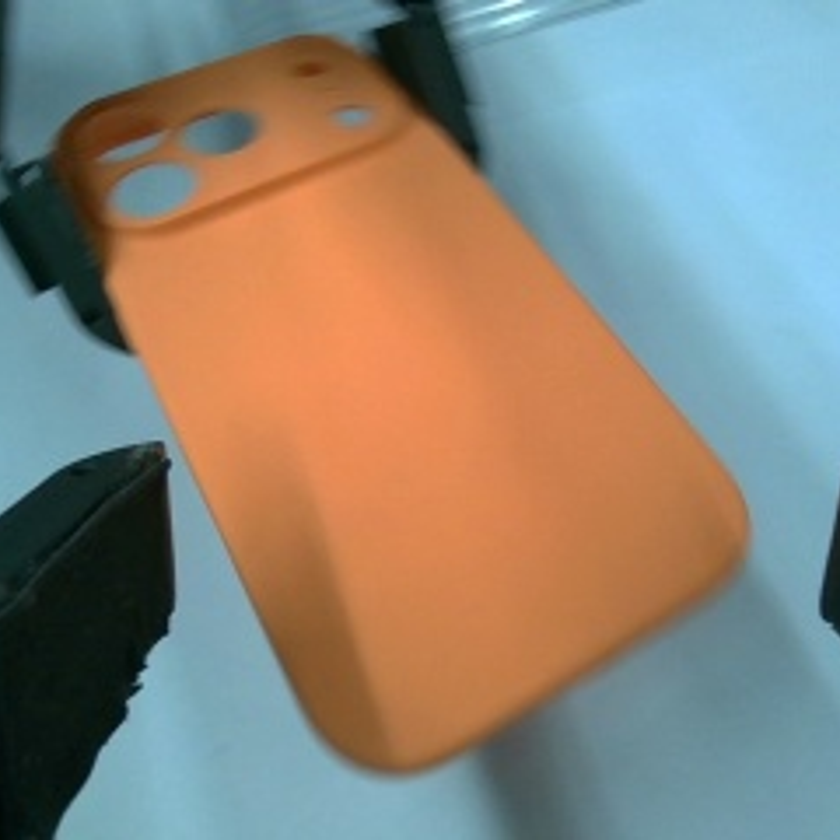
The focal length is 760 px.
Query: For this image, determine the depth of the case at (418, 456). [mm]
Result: 119
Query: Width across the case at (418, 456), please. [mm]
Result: 72
